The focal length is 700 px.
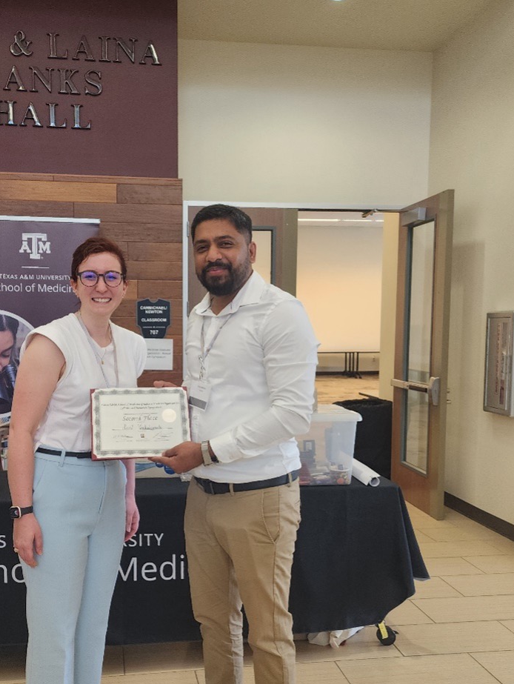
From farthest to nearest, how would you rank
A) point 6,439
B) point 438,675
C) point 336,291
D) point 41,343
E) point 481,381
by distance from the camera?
point 336,291, point 481,381, point 6,439, point 438,675, point 41,343

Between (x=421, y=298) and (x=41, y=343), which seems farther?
(x=421, y=298)

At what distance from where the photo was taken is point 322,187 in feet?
19.8

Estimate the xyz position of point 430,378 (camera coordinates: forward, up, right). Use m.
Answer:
(5.43, -0.29, 1.33)

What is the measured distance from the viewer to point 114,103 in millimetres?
4992

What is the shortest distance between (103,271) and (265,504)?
0.83 meters

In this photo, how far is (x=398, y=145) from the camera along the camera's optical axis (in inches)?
244

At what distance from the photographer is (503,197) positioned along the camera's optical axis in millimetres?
5201

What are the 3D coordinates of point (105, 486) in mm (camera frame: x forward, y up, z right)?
(2041, -434, -455)

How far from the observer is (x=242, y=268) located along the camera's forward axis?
209 cm

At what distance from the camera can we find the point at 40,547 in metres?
1.95

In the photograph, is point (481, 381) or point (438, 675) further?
point (481, 381)

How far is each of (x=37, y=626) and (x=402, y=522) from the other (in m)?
1.73

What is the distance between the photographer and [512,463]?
499 cm

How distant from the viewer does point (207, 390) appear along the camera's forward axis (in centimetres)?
210

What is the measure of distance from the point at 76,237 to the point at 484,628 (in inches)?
136

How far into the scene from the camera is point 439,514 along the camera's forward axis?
5.44 metres

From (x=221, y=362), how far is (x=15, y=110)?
140 inches

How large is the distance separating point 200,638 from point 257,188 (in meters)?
3.84

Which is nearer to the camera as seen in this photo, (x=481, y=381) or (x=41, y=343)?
(x=41, y=343)

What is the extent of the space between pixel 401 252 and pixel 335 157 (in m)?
1.02

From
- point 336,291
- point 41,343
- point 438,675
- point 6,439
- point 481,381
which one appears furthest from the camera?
point 336,291

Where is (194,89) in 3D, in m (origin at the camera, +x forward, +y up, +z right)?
(5.75, 2.02, -0.51)
